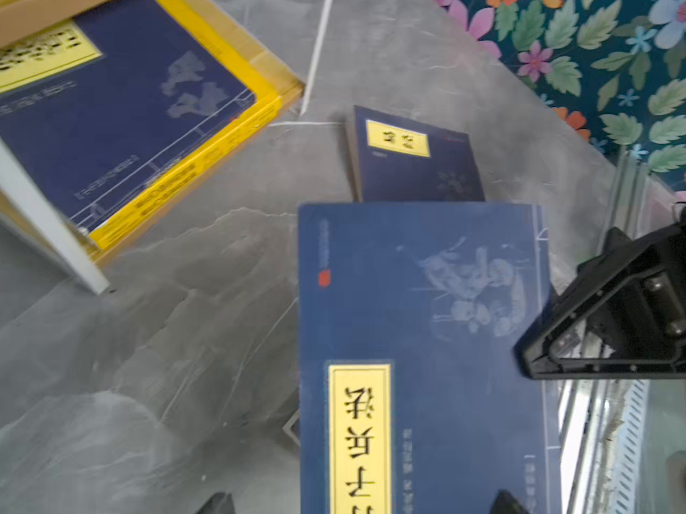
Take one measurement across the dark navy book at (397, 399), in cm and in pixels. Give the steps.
Physical span ≈ 13.2 cm
Endpoints: (300, 401), (555, 398)
Span in pixels = sqrt((555 - 300)^2 + (401 - 398)^2) = 255 px
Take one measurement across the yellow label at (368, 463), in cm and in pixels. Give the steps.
Physical span ≈ 3.0 cm
Endpoints: (330, 463), (391, 463)
Span in pixels = 391 - 330 = 61 px
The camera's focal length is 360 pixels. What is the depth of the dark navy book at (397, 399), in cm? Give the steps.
Depth = focal length * physical span / span in pixels = 360 * 13.2 / 255 = 18.6 cm
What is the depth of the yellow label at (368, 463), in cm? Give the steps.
Depth = focal length * physical span / span in pixels = 360 * 3.0 / 61 = 17.7 cm
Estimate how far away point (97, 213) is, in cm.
24.0
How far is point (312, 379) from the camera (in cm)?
17.7
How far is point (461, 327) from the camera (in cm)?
18.5
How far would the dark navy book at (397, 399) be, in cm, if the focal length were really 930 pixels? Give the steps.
Depth = focal length * physical span / span in pixels = 930 * 13.2 / 255 = 48.1 cm
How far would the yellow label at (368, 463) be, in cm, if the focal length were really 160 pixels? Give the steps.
Depth = focal length * physical span / span in pixels = 160 * 3.0 / 61 = 7.9 cm
